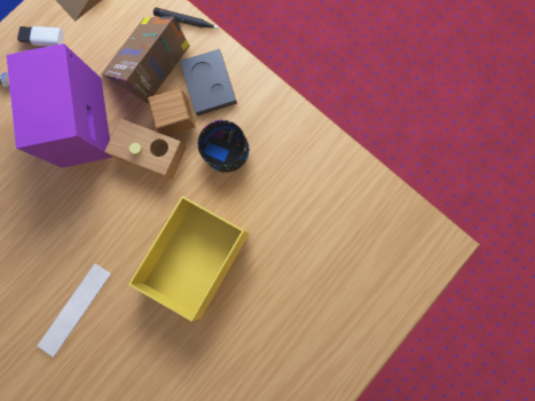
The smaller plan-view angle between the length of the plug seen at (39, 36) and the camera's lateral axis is 5 degrees.
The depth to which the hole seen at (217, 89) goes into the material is 0.003 m.
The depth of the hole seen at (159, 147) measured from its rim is 0.024 m.
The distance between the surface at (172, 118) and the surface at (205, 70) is 0.084 m.
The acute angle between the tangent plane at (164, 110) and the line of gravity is 90 degrees.
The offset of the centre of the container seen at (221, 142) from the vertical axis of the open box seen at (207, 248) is 0.137 m.
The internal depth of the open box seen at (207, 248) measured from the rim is 0.048 m.
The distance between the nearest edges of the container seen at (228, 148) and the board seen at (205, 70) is 0.026 m.
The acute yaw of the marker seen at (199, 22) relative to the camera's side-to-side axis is 16 degrees.
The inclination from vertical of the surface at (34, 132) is 90 degrees.
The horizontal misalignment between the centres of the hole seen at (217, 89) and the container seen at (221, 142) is 0.076 m.
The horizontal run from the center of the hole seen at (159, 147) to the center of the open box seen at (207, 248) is 0.136 m.
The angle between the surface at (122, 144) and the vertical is 90 degrees.
